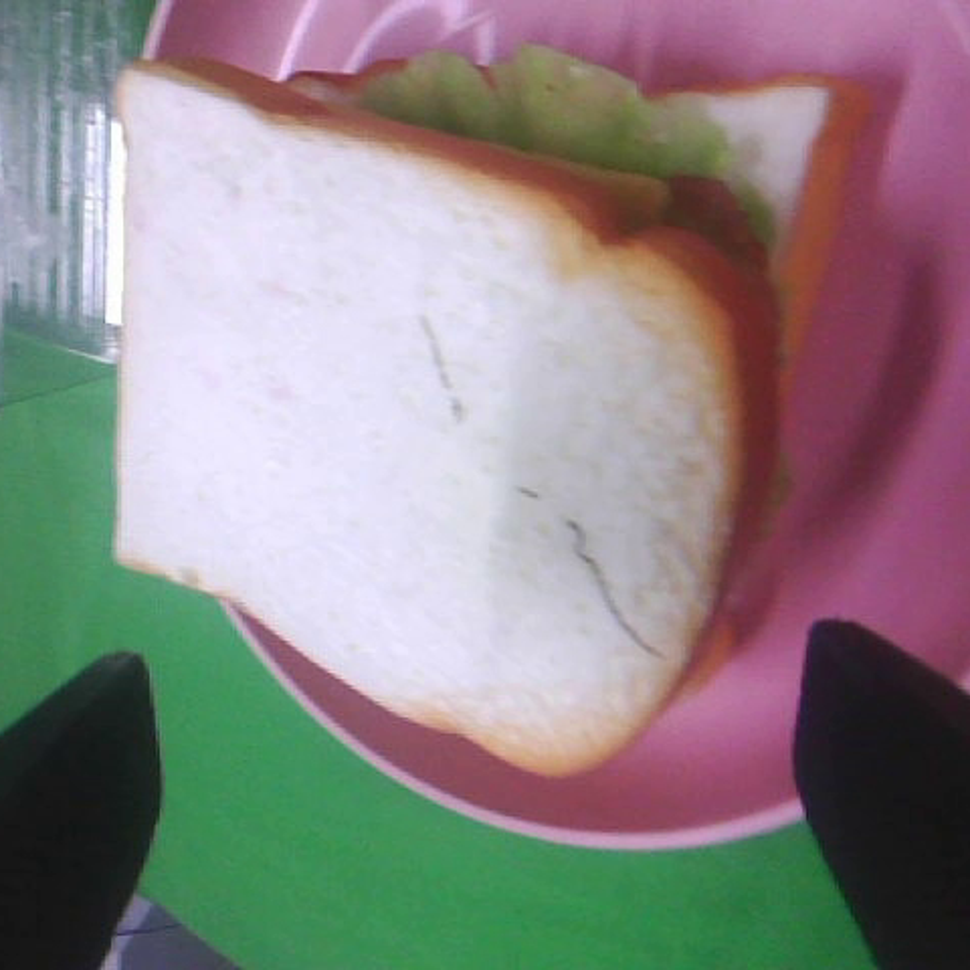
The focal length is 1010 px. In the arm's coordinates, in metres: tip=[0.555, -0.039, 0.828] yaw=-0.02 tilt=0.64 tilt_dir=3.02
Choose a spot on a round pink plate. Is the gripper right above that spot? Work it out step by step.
Round pink plate: at (944, 435)
Where the gripper would land: (731, 499)
Gap right in the image: about 0.035 m
Gap up in the image: about 0.020 m
Image right, in the arm's axes = (cos(yaw), sin(yaw)) = (cos(-0.02), sin(-0.02)) = (1.000, -0.020)
Image up, in the arm's axes = (-sin(yaw), cos(yaw)) = (0.020, 1.000)
Move = gap right * image right + gap up * image up = 0.035 * (1.000, -0.020) + 0.020 * (0.020, 1.000) = (0.035, 0.019) m
Target = tip + move = (0.555, -0.039) + (0.035, 0.019) = (0.590, -0.020) m
Length of the move = sqrt(0.035^2 + 0.019^2) = 0.040 m
Lined up (within 0.02 m)? 0.040 >= 0.02, so no
